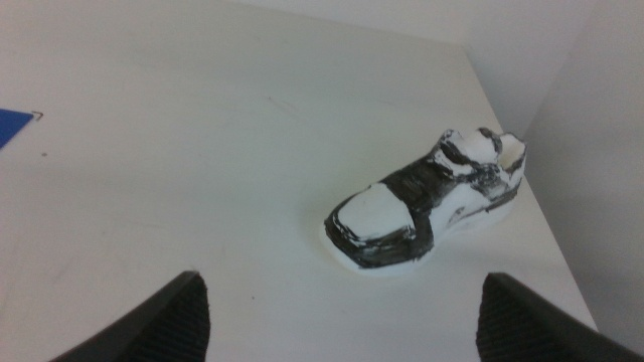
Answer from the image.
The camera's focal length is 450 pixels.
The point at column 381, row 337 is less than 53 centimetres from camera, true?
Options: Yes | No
Yes
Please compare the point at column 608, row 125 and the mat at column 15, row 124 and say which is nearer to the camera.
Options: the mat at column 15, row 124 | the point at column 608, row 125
the mat at column 15, row 124
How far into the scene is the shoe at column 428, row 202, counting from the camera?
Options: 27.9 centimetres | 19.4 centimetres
27.9 centimetres
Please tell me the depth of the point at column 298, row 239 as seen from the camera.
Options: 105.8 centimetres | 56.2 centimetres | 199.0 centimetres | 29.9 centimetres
29.9 centimetres
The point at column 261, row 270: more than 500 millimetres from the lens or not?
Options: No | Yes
No
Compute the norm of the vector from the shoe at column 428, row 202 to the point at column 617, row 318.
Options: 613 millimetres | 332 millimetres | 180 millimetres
332 millimetres
